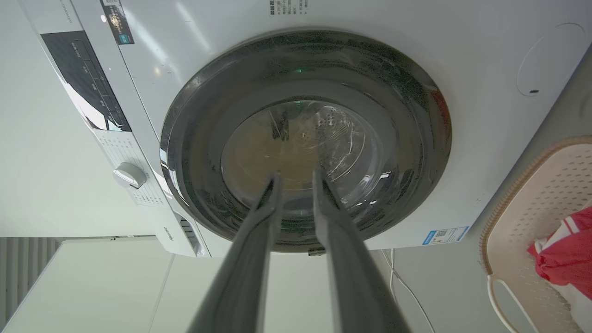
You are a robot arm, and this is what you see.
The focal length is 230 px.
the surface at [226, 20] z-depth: 0.275 m
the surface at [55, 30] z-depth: 0.293 m
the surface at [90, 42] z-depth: 0.301 m
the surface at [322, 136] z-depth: 0.425 m
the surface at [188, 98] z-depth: 0.302 m
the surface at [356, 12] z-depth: 0.277 m
